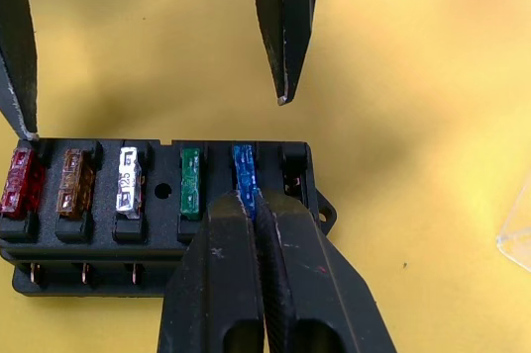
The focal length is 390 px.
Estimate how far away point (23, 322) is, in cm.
12.1
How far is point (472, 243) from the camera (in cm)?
13.7
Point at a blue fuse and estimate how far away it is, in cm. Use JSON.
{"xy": [244, 155], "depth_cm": 11.5}
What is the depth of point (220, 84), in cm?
16.2
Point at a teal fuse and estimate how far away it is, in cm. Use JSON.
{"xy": [190, 155], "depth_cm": 11.0}
